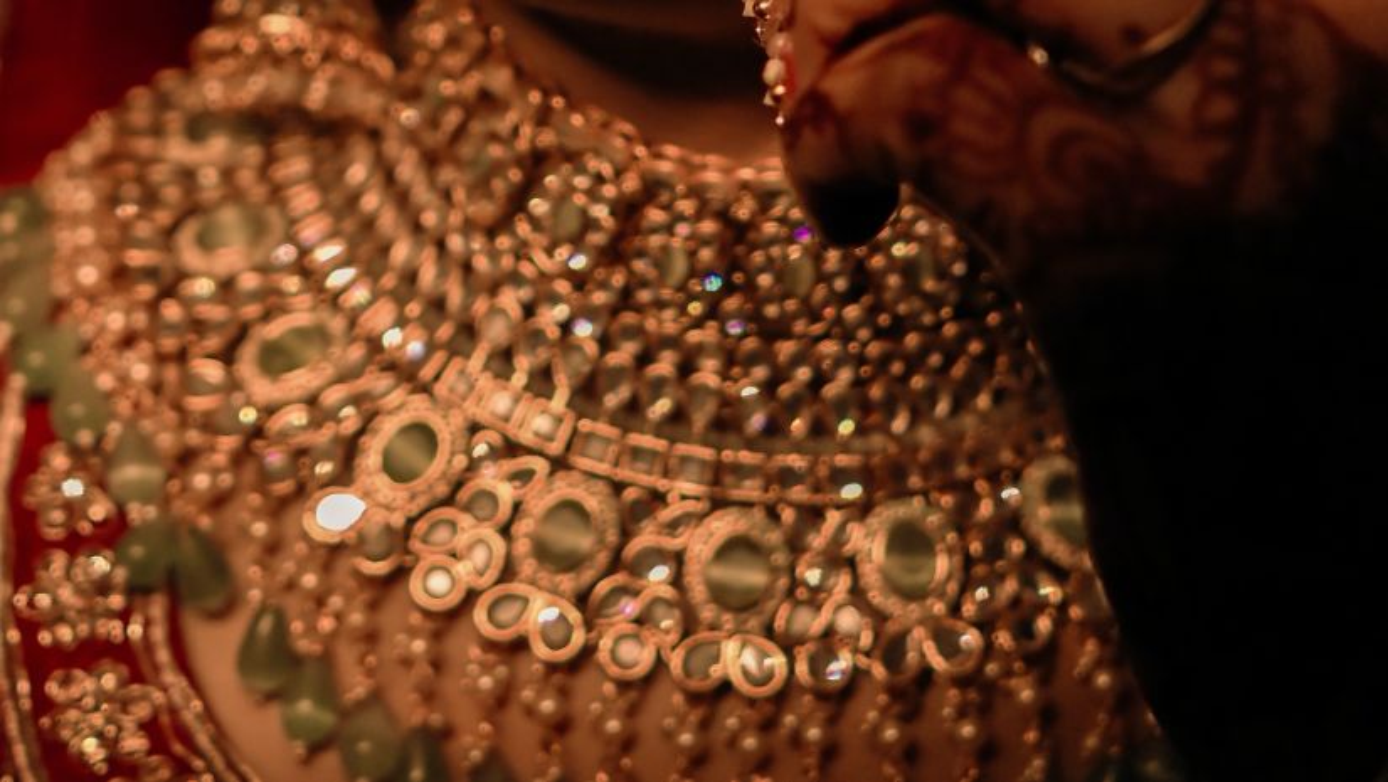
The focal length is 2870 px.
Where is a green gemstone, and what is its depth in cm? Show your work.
Location: (310, 705)
Opposite edges: (305, 747), (317, 658)
Size in pixels = √((317 − 305)² + (747 − 658)²) = 90 px
Physical size ≈ 1.3 cm
Distance from the camera = focal length × physical size ÷ size in pixels = 2870 × 1.3 ÷ 90 = 41.5 cm
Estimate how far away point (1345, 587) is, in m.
0.305
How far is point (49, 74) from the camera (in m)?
0.546
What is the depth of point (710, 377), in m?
0.438
